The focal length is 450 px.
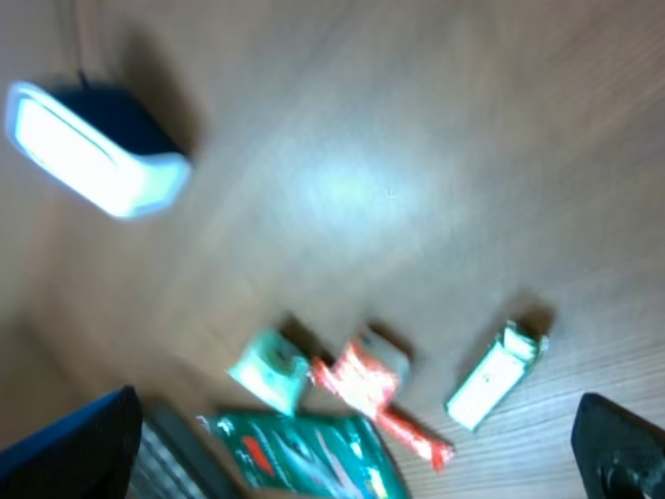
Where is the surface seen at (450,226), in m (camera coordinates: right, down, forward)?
(0.083, -0.016, 0.310)

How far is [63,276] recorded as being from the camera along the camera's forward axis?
747 mm

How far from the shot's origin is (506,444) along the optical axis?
14.50 inches

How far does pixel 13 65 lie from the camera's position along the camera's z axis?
460mm

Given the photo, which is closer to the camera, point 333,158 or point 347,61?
point 347,61

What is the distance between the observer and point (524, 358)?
0.951 feet

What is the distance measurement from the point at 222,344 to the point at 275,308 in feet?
0.44

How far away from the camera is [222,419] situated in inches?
24.47

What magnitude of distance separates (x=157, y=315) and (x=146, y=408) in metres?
0.24

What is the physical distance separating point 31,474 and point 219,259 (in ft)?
1.40

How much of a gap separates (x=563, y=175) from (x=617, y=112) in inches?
1.68

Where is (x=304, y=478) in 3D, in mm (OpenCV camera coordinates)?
(-35, 288, 566)

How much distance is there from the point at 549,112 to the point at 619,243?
0.285 ft

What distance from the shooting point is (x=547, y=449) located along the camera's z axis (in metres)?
0.35

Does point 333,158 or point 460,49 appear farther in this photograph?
point 333,158

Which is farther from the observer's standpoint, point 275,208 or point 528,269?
point 275,208

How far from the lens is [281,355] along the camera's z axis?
0.45 meters

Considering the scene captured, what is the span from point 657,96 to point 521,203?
3.52 inches

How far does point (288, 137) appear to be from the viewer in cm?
35.9

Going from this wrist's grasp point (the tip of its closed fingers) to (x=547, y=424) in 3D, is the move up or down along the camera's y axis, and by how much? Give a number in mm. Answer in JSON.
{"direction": "down", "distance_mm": 101}

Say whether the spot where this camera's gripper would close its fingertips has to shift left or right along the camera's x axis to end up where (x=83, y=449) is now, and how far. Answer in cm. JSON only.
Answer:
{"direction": "left", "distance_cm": 4.7}

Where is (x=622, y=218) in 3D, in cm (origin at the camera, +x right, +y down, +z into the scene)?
(16.5, -1.8, 24.6)

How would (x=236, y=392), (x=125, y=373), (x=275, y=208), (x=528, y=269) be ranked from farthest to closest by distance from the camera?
(x=125, y=373) → (x=236, y=392) → (x=275, y=208) → (x=528, y=269)

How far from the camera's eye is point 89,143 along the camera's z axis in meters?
0.39

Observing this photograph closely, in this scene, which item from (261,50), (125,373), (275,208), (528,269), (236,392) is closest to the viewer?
(528,269)

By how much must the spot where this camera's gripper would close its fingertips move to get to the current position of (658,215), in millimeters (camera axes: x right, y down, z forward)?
(174, -53, 140)

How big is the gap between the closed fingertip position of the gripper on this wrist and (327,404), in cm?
41.4
